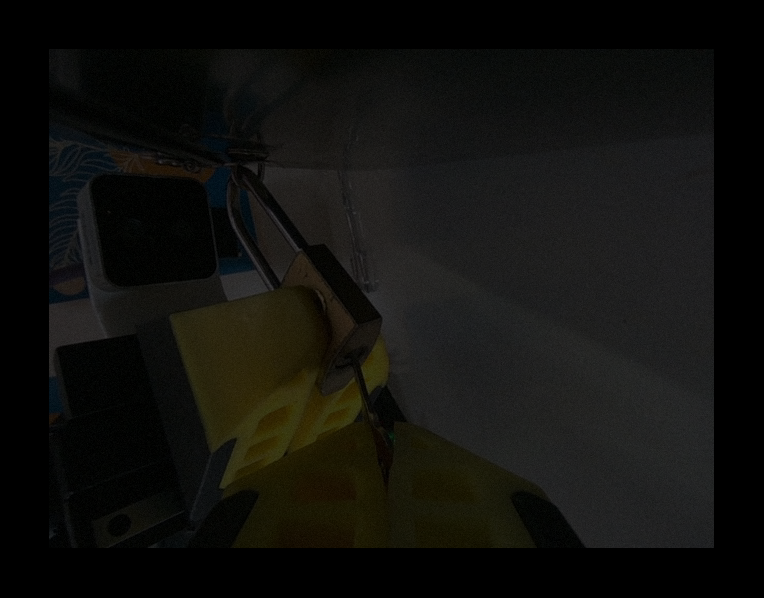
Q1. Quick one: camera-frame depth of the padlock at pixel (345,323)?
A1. 9.1 cm

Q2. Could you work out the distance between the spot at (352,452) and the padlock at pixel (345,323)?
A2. 2.7 cm

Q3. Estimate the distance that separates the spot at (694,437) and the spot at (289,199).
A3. 69.6 cm

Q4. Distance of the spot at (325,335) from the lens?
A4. 9.4 cm

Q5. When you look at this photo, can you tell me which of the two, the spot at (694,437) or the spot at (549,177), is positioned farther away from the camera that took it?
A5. the spot at (549,177)

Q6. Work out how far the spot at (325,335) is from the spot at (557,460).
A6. 10.3 cm

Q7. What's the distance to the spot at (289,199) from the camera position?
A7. 71.4 cm

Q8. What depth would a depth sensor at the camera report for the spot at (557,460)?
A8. 14.4 cm

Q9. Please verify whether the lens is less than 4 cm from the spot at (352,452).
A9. no

